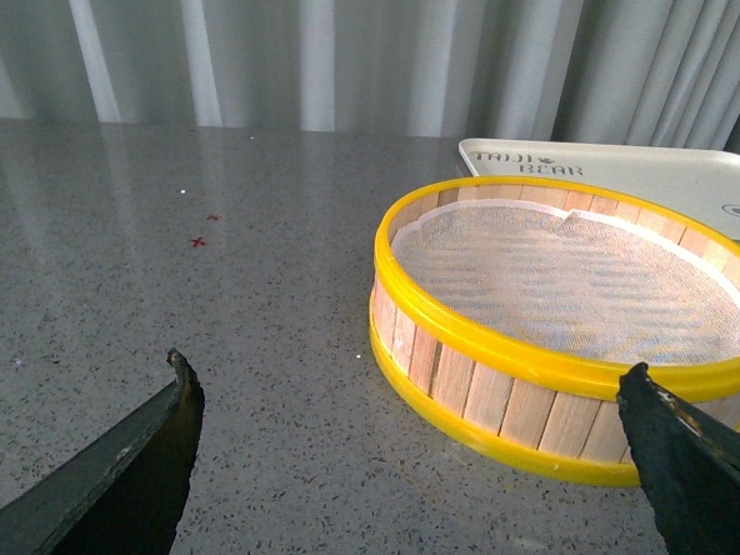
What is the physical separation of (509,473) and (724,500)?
0.169 m

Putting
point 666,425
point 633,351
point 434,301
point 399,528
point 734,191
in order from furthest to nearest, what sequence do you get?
point 734,191, point 633,351, point 434,301, point 399,528, point 666,425

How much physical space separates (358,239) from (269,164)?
0.696ft

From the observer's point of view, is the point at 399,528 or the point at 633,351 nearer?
the point at 399,528

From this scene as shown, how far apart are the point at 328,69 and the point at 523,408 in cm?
56.5

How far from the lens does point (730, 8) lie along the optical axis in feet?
2.011

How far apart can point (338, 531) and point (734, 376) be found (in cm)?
17.6

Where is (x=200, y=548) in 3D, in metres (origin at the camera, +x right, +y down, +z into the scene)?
(-0.068, 0.108, 0.195)

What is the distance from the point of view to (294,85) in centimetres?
69.0

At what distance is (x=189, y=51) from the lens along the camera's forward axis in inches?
25.55

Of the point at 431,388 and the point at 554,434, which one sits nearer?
the point at 554,434

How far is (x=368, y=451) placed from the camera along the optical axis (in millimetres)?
240

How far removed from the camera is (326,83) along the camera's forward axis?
2.195ft

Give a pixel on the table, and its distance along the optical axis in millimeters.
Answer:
(151, 254), 390 millimeters

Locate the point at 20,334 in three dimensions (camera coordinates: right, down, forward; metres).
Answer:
(-0.215, 0.035, 0.300)

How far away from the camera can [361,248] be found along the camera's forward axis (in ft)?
1.362

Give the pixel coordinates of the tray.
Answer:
(663, 179)

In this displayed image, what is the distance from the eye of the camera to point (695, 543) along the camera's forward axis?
8.1 cm

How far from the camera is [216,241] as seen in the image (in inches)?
16.17
